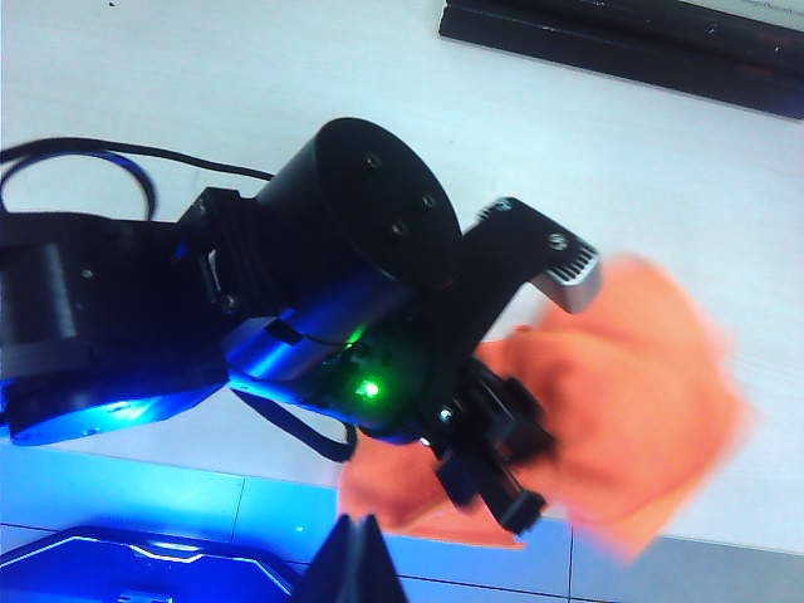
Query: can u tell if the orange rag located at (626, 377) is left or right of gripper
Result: right
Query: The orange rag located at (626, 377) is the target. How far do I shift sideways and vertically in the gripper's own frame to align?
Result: 12.9 cm right and 12.8 cm down
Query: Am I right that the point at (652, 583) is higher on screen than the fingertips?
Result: nope
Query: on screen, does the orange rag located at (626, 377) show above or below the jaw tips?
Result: above
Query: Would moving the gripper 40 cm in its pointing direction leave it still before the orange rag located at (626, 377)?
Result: nope
